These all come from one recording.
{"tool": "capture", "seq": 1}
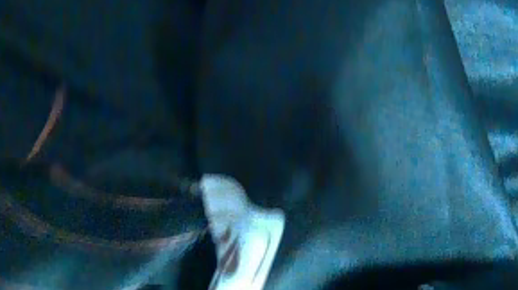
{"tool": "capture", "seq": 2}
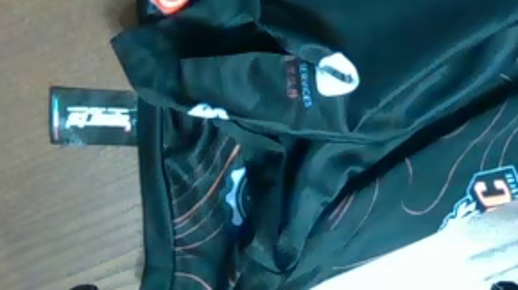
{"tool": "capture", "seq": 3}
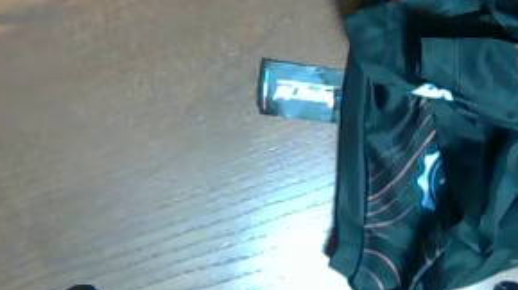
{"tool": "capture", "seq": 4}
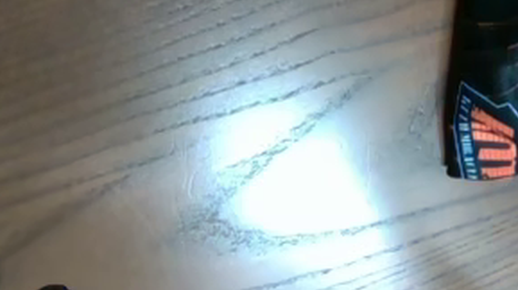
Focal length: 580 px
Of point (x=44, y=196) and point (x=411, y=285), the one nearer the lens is point (x=44, y=196).
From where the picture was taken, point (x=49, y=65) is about 22.3cm away.
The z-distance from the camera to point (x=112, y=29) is 21.9cm.
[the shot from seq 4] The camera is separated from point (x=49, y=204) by 24.8cm.
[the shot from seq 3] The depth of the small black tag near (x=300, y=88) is 32.3cm.
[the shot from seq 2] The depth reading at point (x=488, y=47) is 29.4cm.
